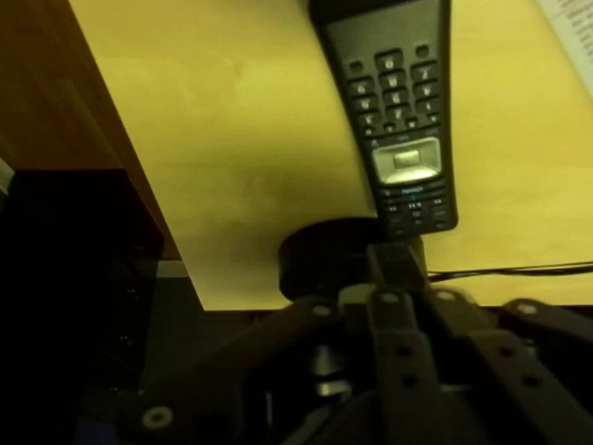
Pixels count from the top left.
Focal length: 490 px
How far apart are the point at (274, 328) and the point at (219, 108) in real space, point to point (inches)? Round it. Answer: It's about 7 in.
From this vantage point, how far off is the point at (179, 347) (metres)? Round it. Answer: It's about 2.46 m away.
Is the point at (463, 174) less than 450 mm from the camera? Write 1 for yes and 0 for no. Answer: 1
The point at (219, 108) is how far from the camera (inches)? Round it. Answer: 10 in, roughly.
